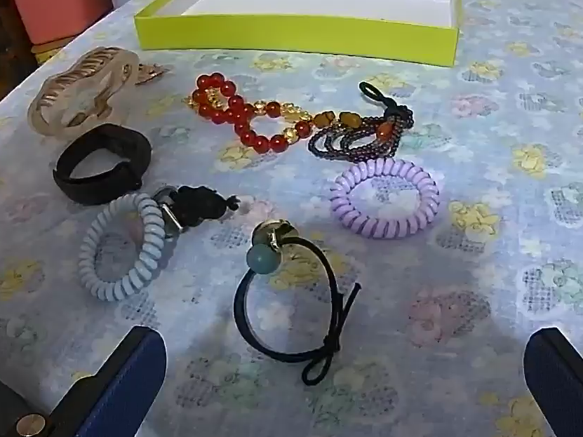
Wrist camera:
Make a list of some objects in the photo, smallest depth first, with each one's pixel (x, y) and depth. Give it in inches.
- black cord bracelet: [318, 361]; 6.3 in
- light blue coil hair tie: [149, 210]; 7.4 in
- purple coil hair tie: [342, 208]; 8.1 in
- beige hair claw clip: [74, 101]; 9.0 in
- black wristband: [131, 145]; 9.1 in
- black beaded bracelet: [351, 137]; 9.7 in
- red bead bracelet: [216, 98]; 10.5 in

